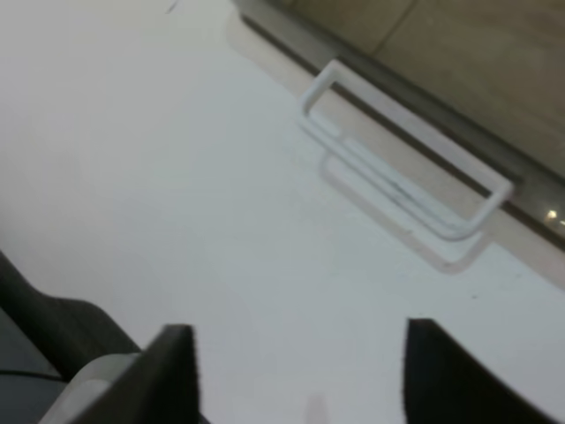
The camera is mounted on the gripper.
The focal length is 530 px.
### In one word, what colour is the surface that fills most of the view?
White

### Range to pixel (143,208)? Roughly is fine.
298 mm

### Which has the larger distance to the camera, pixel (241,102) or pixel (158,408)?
pixel (241,102)

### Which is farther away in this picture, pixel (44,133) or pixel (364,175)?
pixel (44,133)

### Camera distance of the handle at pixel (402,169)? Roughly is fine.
257 mm

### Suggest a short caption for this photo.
White handle-like loop near a robot gripper

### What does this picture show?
A close view from a gripper camera shows a pale, slightly shiny surface with a white, rounded rectangular loop next to a brownish panel, and dark blurry gripper fingers at the bottom edge.

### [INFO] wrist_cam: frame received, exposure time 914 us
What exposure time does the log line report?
The log line reports an exposure time of 914 us.

